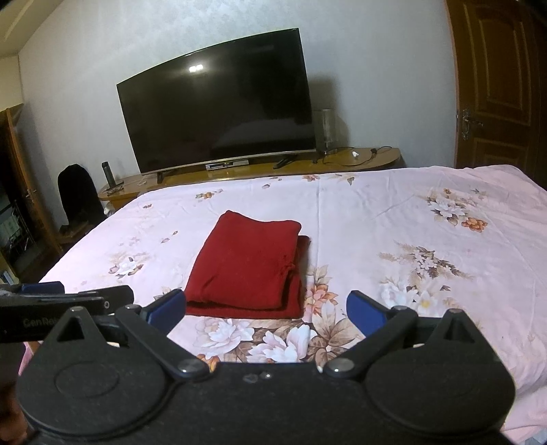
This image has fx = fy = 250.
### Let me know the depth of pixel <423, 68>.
Around 108.2 centimetres

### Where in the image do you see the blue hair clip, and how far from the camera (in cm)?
I don't see a blue hair clip.

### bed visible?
Yes

